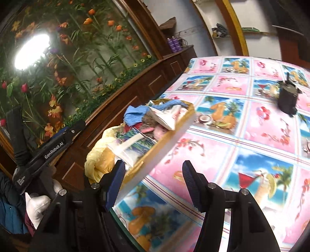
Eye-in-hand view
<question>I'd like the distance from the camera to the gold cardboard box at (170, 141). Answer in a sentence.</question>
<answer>Along the camera's viewing axis, the gold cardboard box at (170, 141) is 24.3 cm out.</answer>
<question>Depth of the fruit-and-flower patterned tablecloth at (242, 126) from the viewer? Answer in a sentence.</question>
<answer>The estimated depth of the fruit-and-flower patterned tablecloth at (242, 126) from the camera is 19.9 cm.</answer>
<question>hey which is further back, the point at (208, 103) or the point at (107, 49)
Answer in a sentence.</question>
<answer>For the point at (208, 103) versus the point at (107, 49), the deeper object is the point at (107, 49).</answer>
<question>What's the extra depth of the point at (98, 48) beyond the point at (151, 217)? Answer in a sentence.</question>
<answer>The depth gap between the point at (151, 217) and the farther point at (98, 48) is 67.4 cm.</answer>
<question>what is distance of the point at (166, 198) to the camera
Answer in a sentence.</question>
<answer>The point at (166, 198) lies at roughly 18.3 cm from the camera.</answer>
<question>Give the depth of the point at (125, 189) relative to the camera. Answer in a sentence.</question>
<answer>Looking through the camera, the point at (125, 189) is about 20.9 cm away.</answer>
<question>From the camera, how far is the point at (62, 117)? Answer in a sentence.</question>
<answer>From where the picture was taken, the point at (62, 117) is about 77.5 cm away.</answer>
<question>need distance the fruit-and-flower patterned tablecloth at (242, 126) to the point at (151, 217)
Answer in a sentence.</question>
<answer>The 3D distance between the fruit-and-flower patterned tablecloth at (242, 126) and the point at (151, 217) comes to 24.7 cm.</answer>
